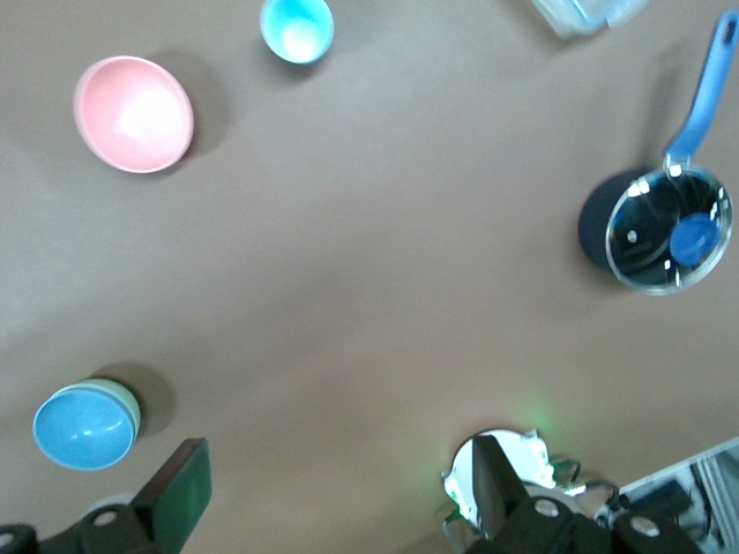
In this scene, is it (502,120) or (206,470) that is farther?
(502,120)

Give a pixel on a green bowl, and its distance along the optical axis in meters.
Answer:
(125, 402), 0.677 meters

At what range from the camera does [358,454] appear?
76.7cm

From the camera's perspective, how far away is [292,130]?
606 mm

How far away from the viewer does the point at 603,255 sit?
1.970 feet

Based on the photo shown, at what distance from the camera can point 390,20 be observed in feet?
1.87

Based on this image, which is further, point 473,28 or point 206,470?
point 473,28

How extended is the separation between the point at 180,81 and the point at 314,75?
17.6 cm

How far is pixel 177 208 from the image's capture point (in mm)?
630

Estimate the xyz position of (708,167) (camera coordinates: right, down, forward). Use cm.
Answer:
(48.8, -16.1, 64.3)

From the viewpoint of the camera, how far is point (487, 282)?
681 mm

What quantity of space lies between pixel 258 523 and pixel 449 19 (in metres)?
0.87

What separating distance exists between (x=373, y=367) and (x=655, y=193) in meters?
0.47

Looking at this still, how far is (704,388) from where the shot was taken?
75.6 cm

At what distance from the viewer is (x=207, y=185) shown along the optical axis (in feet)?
2.04

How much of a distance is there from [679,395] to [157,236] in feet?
2.90

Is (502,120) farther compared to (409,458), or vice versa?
(409,458)

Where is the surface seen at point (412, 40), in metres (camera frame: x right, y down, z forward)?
(0.053, -0.310, 0.578)
